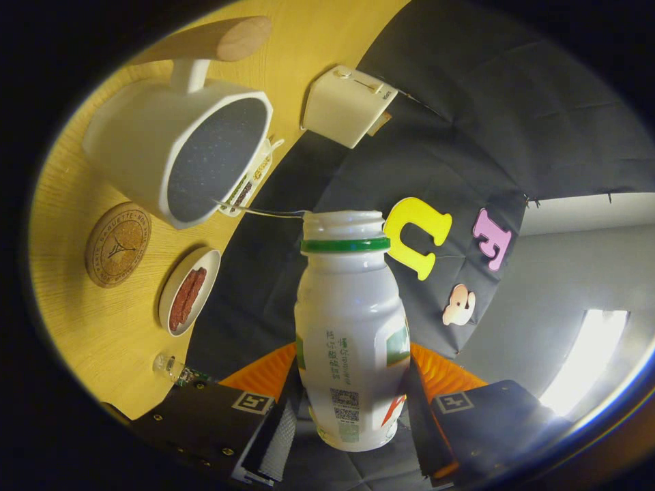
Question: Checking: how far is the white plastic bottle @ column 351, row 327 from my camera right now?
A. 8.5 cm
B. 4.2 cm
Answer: A

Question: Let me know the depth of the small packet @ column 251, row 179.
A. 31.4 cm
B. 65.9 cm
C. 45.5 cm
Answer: C

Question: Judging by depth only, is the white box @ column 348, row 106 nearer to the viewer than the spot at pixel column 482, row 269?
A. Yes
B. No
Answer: A

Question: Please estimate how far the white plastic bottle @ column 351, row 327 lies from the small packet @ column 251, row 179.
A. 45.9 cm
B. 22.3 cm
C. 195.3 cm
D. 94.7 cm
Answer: A

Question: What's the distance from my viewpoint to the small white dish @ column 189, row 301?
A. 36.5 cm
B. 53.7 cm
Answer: A

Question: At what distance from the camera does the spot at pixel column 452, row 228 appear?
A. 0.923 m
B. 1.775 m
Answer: A

